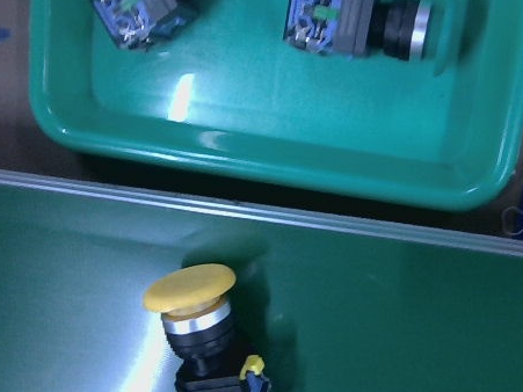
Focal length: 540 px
The physical length of the yellow-capped button at (187, 291) comes to roughly 3.8 centimeters.
The estimated depth of the yellow-capped button at (187, 291) from the camera is 21.7 centimeters.
